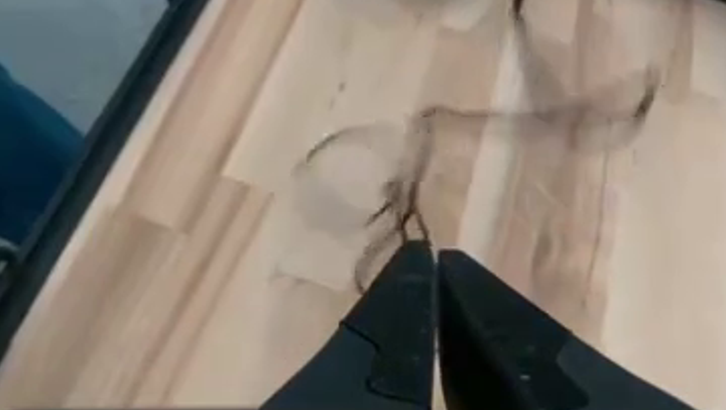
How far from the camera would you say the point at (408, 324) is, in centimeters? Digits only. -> 8
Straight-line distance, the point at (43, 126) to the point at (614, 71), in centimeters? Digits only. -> 53
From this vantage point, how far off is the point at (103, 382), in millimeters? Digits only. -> 298
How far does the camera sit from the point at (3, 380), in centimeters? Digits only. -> 29
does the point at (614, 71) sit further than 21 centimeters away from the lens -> yes
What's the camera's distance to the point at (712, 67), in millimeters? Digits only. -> 443
